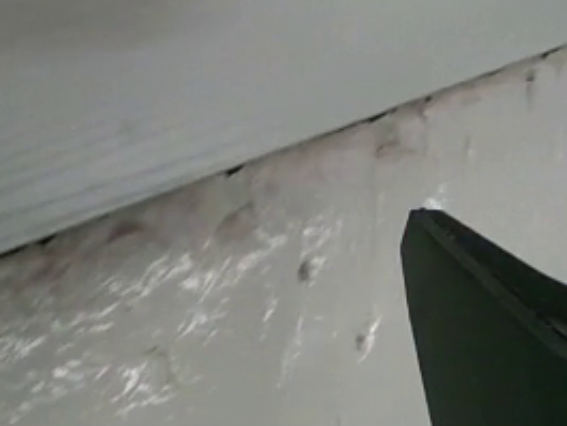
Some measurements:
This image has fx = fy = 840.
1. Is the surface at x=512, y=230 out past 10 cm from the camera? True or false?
true
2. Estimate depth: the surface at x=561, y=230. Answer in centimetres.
27.6 cm
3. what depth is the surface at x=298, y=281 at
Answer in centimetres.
20.7 cm
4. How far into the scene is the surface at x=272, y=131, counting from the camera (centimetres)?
18.3 cm
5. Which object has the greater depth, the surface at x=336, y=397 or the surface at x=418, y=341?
the surface at x=336, y=397
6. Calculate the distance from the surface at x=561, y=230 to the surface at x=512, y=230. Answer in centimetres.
2.7 cm
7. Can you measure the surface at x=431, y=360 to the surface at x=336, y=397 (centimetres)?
10.7 cm
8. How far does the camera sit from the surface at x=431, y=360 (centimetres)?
13.5 cm
